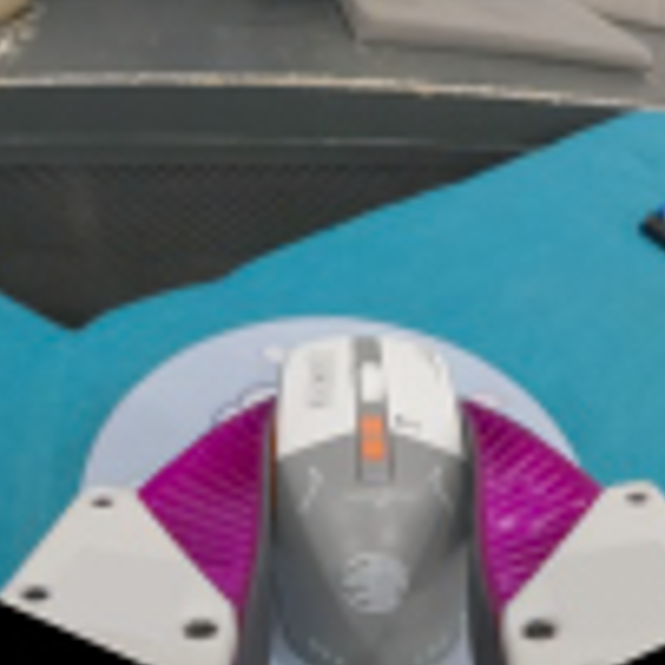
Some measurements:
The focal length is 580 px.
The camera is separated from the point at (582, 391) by 266 millimetres.
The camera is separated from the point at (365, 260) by 330 millimetres.
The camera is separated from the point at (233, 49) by 557 millimetres.
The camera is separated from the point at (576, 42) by 640 millimetres.
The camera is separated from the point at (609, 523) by 97 millimetres.
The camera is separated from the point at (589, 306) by 313 millimetres.
